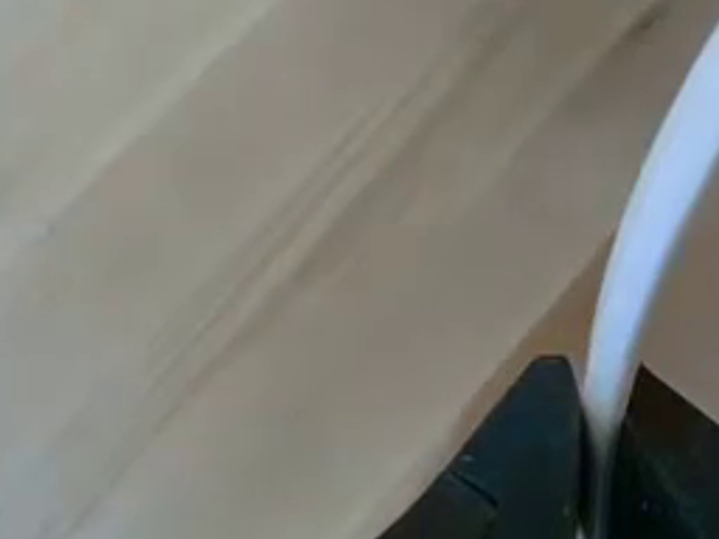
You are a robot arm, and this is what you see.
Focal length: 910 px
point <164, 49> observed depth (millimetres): 302
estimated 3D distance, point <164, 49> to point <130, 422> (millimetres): 118
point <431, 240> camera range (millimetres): 301
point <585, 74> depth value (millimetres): 304
